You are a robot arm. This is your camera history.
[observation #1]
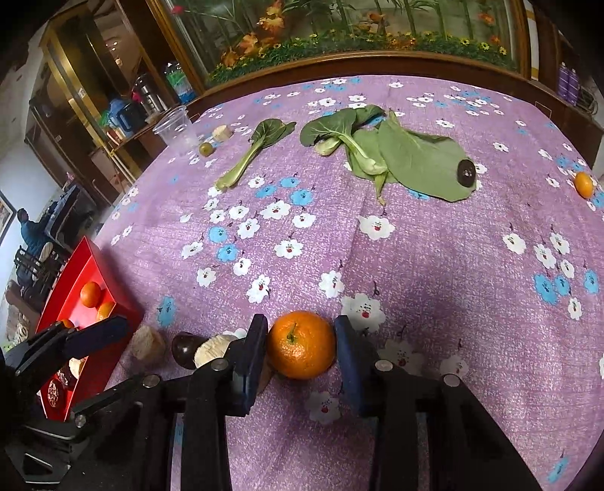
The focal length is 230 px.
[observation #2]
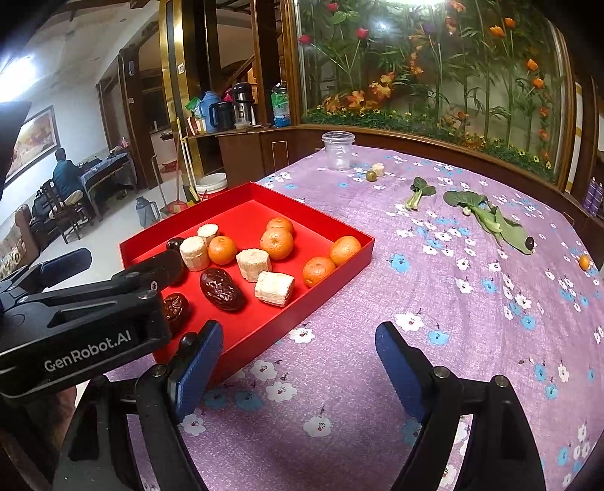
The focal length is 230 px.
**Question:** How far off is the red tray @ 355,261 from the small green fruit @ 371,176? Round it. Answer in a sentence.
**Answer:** Measured point to point, the small green fruit @ 371,176 and the red tray @ 355,261 are 30 centimeters apart.

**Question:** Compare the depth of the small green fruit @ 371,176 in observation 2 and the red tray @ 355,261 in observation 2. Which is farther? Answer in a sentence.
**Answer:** Given the small green fruit @ 371,176 in observation 2 and the red tray @ 355,261 in observation 2, the farther one from the lens is the small green fruit.

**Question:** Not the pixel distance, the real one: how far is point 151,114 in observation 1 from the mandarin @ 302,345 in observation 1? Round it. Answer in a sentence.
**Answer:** The direct distance between point 151,114 in observation 1 and the mandarin @ 302,345 in observation 1 works out to 181 centimeters.

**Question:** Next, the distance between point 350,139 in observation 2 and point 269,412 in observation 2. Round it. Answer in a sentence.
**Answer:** The direct distance between point 350,139 in observation 2 and point 269,412 in observation 2 works out to 52 centimeters.

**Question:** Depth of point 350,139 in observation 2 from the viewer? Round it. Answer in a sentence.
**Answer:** Point 350,139 in observation 2 lies at roughly 46 centimeters from the camera.

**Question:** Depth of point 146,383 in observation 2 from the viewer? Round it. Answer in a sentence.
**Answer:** The range from the camera to point 146,383 in observation 2 is 6 centimeters.

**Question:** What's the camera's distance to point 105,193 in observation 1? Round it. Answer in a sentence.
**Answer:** Relative to the camera, point 105,193 in observation 1 sits at a depth of 252 centimeters.

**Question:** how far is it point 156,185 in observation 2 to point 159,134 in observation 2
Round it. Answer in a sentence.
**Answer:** Taking depth into account, point 156,185 in observation 2 and point 159,134 in observation 2 are 141 centimeters apart.

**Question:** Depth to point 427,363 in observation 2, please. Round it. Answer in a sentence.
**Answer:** The camera is separated from point 427,363 in observation 2 by 7 centimeters.

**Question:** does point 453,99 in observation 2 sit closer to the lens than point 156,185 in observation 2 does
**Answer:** yes

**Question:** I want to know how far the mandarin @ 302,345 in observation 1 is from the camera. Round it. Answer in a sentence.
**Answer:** Along the camera's viewing axis, the mandarin @ 302,345 in observation 1 is 10 centimeters out.

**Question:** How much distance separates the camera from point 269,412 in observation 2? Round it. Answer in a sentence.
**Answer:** From where the picture was taken, point 269,412 in observation 2 is about 14 centimeters away.

